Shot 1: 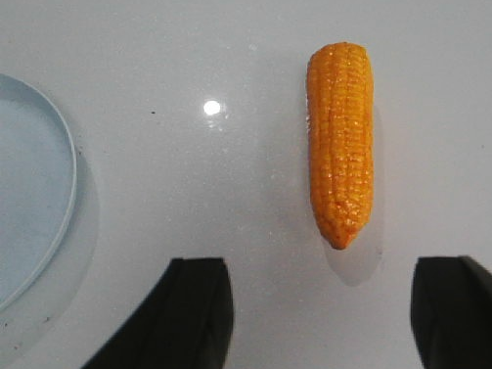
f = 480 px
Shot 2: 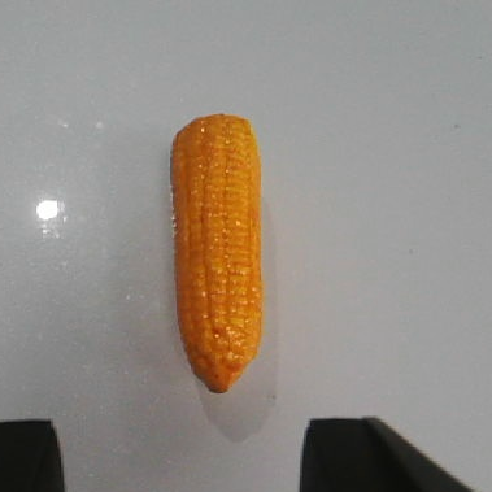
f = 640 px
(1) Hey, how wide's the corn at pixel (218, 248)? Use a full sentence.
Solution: For the corn at pixel (218, 248), the width is 4.0 cm.
